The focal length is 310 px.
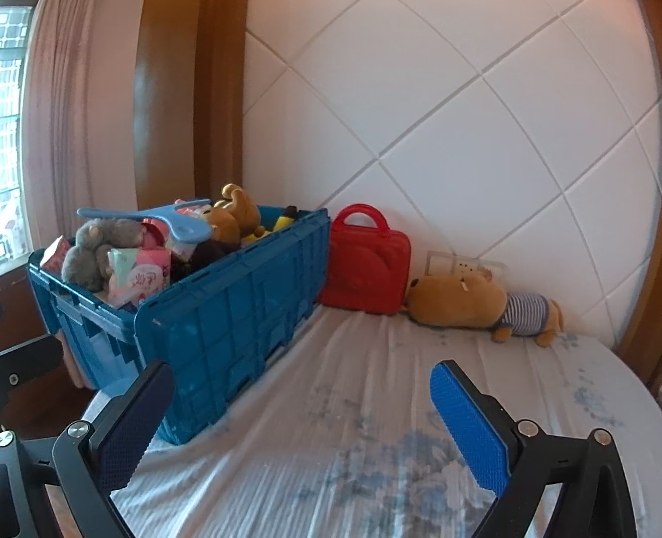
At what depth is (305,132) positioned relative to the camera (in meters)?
0.878

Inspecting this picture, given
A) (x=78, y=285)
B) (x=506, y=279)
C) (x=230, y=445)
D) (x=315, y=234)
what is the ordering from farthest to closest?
1. (x=506, y=279)
2. (x=315, y=234)
3. (x=230, y=445)
4. (x=78, y=285)

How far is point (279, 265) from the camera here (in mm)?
512

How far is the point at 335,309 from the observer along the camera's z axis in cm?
89.1

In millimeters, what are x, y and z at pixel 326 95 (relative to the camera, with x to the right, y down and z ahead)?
(-4, -517, 820)

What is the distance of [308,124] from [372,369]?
0.709m

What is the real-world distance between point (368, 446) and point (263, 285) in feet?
1.063

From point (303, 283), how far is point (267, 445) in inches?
12.93

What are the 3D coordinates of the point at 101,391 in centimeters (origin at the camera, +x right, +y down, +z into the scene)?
(-47.6, 26.0, 48.0)

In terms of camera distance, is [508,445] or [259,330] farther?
[259,330]

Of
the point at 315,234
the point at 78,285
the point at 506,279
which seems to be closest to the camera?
the point at 78,285

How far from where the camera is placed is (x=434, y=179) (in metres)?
0.831

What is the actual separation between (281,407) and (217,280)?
29.8 centimetres

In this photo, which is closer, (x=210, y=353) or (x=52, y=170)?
(x=210, y=353)

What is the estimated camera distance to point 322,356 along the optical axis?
689mm

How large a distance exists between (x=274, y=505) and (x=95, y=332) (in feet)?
1.153

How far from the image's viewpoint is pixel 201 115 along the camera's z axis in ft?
2.636

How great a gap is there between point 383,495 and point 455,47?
3.428ft

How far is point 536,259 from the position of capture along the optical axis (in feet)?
2.663

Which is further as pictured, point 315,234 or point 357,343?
point 357,343

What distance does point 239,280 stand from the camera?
405 millimetres

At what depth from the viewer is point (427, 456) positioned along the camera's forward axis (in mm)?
440

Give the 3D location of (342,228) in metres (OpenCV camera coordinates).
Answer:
(0.030, -0.109, 0.833)
